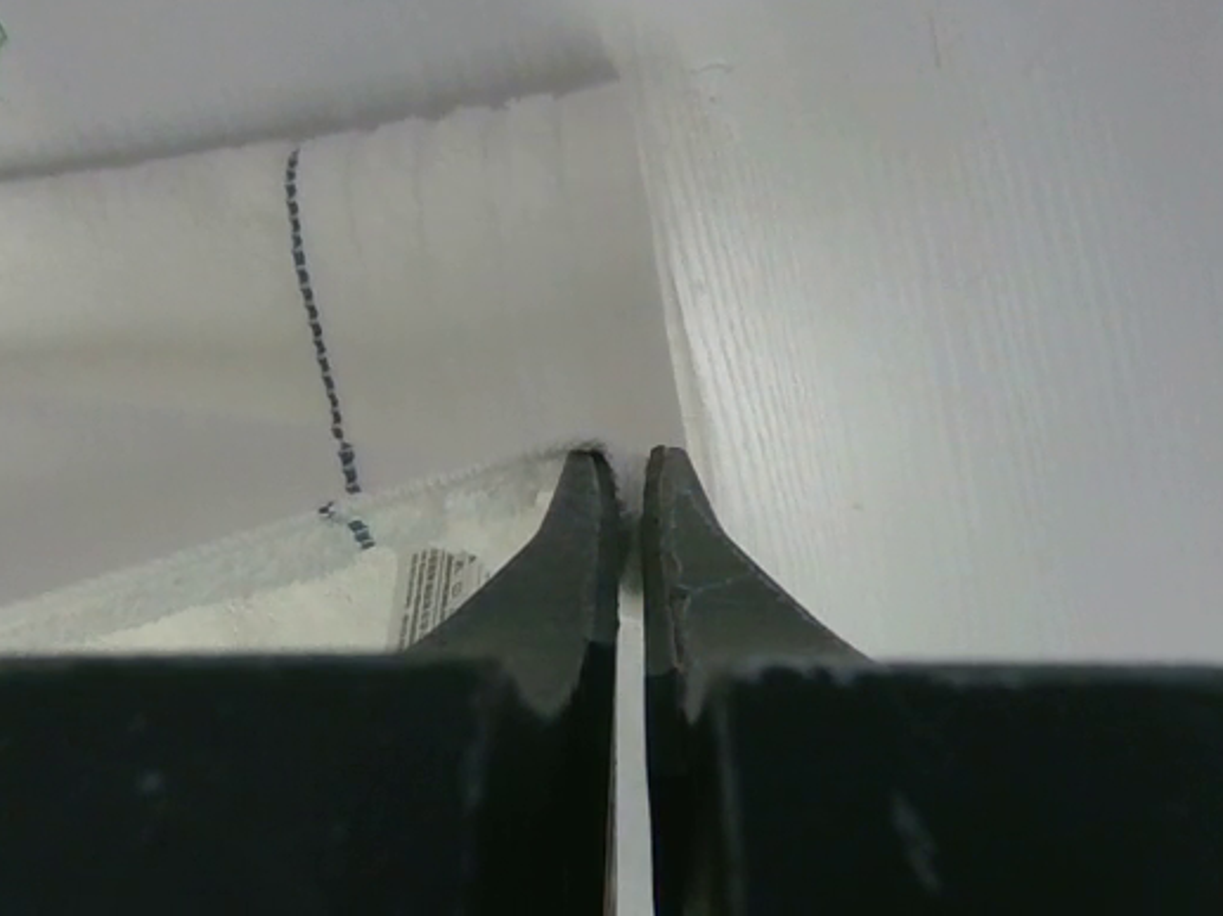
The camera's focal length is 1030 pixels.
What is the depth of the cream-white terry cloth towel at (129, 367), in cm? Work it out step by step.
True size ≈ 9.1 cm
Edges: (93, 171), (164, 552)
Size in the image = √((164 - 93)² + (552 - 171)²) = 388 px
Distance from the camera = focal length · true size / size in the image = 1030 · 9.1 / 388 = 24.2 cm
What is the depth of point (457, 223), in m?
0.236
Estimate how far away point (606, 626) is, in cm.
8.6
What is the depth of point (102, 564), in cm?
24.5
